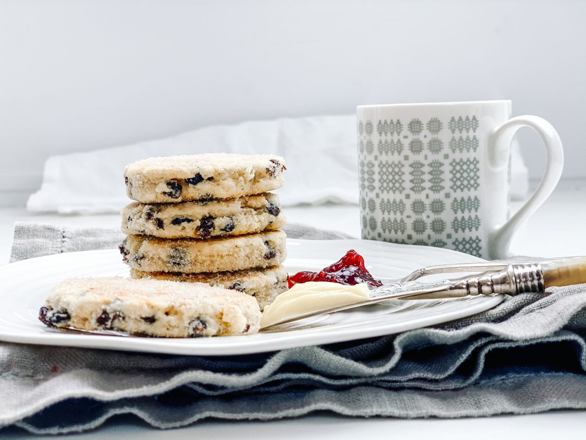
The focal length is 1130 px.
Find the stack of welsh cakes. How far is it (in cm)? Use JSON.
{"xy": [206, 222], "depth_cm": 46.7}
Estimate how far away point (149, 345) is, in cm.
38.2
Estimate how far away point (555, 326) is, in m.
0.407
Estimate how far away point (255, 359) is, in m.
0.403
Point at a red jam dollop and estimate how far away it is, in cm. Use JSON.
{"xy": [340, 273], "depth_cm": 49.5}
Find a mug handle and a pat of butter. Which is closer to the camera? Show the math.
Mug handle: pixel (544, 185), depth ≈ 54.0 cm
Pat of butter: pixel (312, 300), depth ≈ 44.3 cm
Comparison: 44.3 < 54.0
Closer: pat of butter
